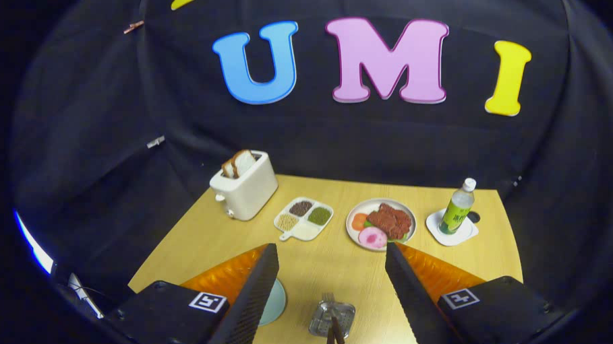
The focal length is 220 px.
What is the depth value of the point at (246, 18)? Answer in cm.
54.8 centimeters
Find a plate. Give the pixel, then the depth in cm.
(275, 302), 43.3 centimeters
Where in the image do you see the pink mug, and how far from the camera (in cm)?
pink mug not visible
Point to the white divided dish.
(304, 218)
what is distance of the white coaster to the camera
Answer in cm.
48.0 centimeters
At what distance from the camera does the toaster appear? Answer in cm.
65.9 centimeters
